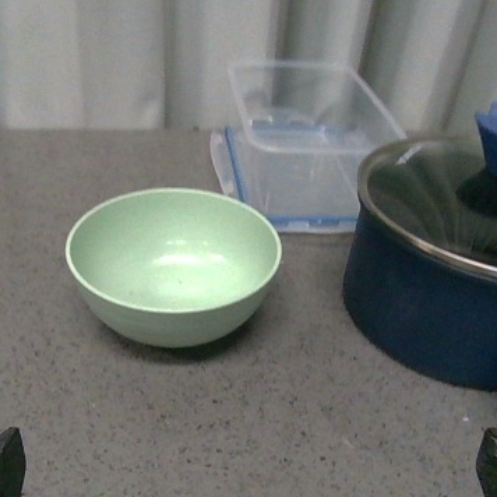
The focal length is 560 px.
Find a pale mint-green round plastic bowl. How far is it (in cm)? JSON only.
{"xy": [172, 264], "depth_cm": 40.7}
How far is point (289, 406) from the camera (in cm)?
33.5
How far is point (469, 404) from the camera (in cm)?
34.3
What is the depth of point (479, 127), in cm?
31.8
